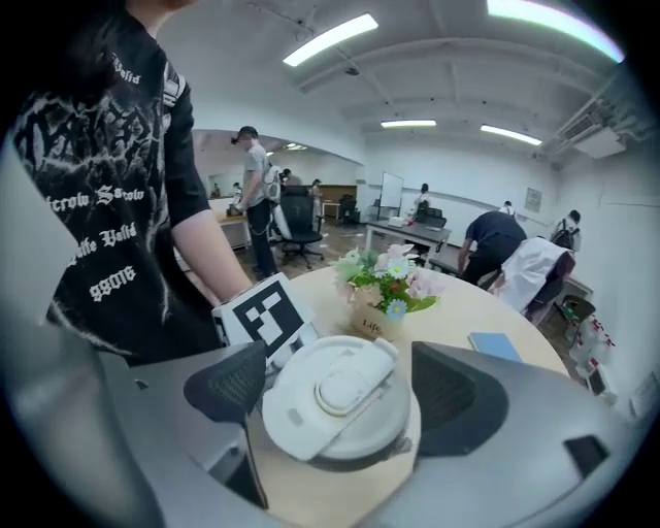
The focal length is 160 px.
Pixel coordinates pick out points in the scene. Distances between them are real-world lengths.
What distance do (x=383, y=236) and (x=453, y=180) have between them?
2532 millimetres

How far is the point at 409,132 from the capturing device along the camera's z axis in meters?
3.503

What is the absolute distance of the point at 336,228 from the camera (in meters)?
4.731

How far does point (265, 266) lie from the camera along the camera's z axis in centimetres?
181.2

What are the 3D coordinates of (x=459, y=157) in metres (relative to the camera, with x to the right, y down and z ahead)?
(3.323, -2.890, 2.923)

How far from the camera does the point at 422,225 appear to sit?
203.7cm

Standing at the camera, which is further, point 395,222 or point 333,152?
point 333,152

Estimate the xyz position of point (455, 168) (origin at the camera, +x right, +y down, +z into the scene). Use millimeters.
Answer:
(3254, -2623, 3116)

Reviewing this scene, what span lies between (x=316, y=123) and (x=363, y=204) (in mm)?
3030

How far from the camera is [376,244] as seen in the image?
139.42 inches

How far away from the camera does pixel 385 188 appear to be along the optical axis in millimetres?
3783

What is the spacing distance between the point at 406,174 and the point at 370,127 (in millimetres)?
1906

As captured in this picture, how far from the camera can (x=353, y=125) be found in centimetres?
378.3

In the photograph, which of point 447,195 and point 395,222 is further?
point 447,195

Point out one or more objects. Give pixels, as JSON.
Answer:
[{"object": "white lid", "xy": [335, 397]}]

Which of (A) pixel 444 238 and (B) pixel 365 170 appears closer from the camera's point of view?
(A) pixel 444 238

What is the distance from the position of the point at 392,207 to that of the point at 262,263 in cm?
407.4

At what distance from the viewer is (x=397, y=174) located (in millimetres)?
4272
